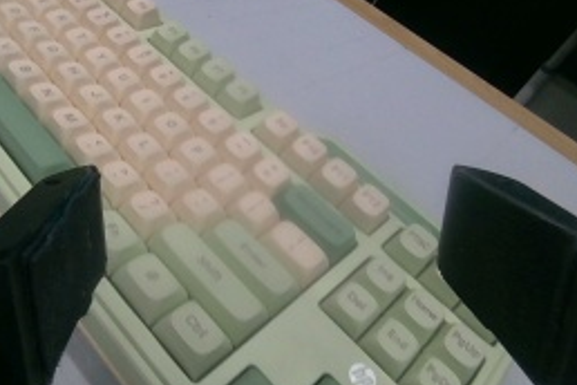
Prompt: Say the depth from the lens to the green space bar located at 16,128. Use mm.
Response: 198 millimeters.

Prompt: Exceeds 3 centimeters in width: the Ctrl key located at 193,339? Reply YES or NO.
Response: NO.

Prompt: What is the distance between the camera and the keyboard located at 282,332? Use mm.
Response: 174 millimeters.

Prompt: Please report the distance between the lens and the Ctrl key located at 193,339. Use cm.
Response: 15.7 centimeters.

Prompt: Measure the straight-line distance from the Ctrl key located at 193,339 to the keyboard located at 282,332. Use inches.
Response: 1.4 inches.

